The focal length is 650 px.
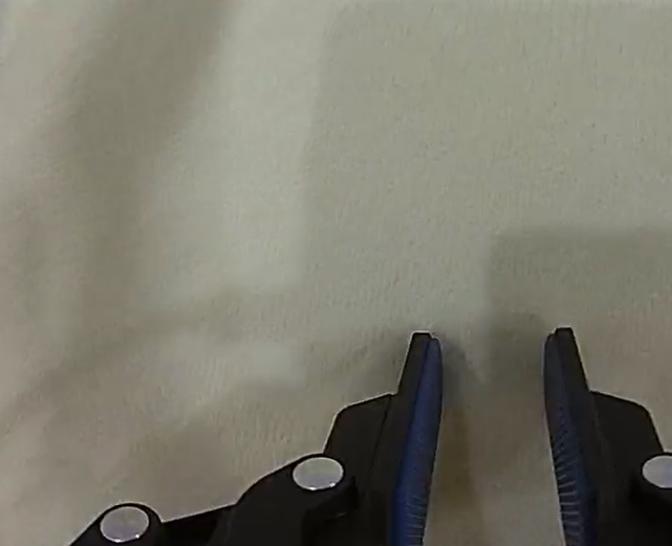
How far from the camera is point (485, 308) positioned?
14.3cm

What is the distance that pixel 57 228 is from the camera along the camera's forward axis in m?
0.15

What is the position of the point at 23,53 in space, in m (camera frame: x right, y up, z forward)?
(-0.092, 0.057, 0.161)

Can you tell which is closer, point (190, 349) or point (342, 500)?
point (342, 500)

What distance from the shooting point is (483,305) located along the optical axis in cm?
14.3

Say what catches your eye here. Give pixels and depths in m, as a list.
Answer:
- cream knitted sweater [490, 89]: 0.151 m

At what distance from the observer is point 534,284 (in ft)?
0.47

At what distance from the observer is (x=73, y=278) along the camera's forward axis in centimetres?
14.8

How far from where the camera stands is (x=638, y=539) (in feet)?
0.23

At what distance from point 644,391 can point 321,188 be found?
8.9 cm

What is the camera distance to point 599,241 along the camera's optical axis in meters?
0.14

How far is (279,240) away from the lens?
149 mm

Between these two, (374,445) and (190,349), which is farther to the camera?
(190,349)

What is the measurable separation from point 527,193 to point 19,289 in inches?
5.00

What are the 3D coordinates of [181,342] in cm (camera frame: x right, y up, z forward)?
(-3.6, -1.6, 14.6)

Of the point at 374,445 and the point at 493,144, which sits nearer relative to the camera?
the point at 374,445

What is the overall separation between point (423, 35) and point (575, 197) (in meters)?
0.06

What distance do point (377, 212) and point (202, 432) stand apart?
0.212 ft
